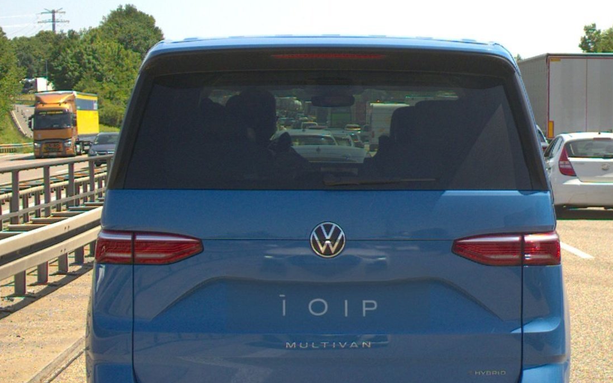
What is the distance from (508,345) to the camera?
708cm

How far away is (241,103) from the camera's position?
726 centimetres

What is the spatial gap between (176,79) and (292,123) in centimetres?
48

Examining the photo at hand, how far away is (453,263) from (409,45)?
0.96 m

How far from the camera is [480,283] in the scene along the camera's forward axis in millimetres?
7083

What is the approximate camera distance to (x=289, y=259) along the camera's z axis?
7067mm

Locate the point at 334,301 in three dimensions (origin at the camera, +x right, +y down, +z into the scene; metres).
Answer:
(0.10, 0.40, 7.13)

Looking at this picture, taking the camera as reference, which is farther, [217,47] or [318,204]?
[217,47]

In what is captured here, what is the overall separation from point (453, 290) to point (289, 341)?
631 millimetres

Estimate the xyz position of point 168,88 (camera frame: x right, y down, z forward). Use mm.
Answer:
(-509, -377, 7144)

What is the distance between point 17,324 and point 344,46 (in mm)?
7235

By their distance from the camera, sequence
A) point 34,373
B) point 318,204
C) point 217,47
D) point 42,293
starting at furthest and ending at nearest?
point 42,293 > point 34,373 > point 217,47 > point 318,204

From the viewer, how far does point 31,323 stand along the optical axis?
14.4 meters

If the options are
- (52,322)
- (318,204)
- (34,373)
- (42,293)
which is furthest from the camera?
(42,293)

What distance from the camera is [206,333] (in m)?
7.14

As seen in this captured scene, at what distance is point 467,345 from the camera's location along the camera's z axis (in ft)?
23.2

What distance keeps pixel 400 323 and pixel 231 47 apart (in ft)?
4.15

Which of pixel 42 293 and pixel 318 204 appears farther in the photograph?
pixel 42 293

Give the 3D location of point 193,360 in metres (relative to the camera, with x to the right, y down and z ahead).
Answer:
(-0.41, 0.62, 7.09)

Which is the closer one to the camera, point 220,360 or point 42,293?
point 220,360

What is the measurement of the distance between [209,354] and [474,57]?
57.3 inches

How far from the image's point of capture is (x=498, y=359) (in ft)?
23.2

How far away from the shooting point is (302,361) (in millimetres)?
7070
